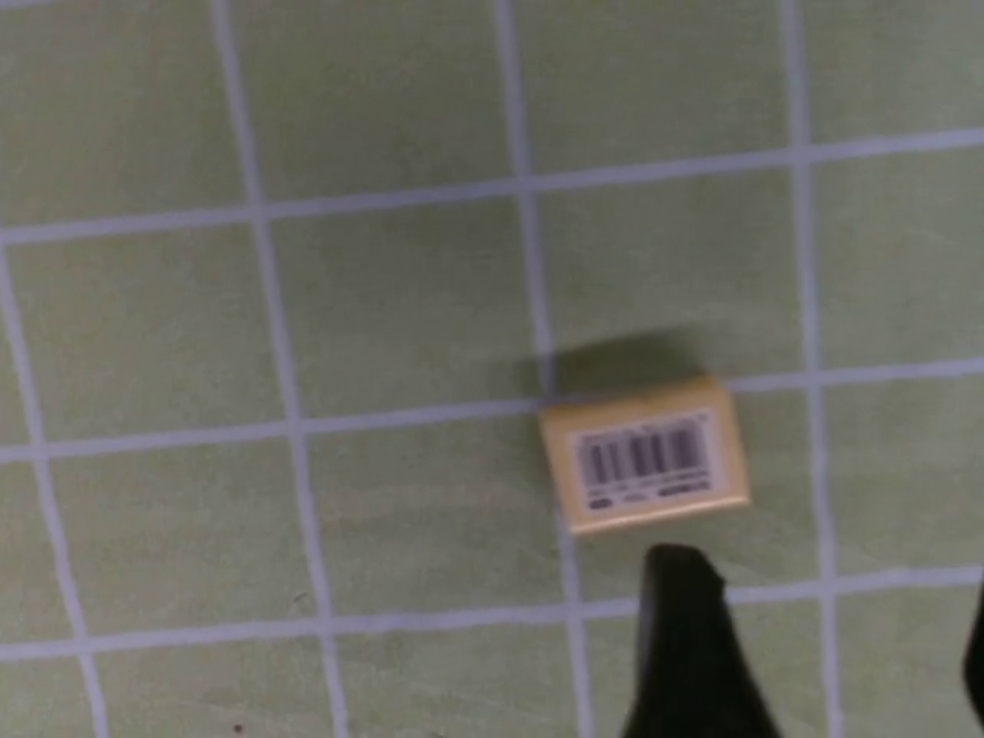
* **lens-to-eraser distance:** 16.7 centimetres
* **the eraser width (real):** 2.4 centimetres
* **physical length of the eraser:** 3.4 centimetres
